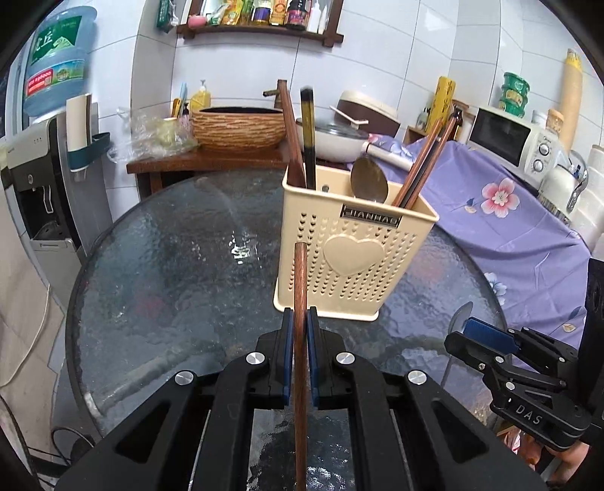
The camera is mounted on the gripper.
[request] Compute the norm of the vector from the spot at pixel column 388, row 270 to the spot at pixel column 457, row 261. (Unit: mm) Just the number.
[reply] 328
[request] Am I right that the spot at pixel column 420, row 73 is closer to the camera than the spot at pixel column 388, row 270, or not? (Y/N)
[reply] N
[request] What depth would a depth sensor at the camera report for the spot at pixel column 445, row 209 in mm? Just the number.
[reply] 675
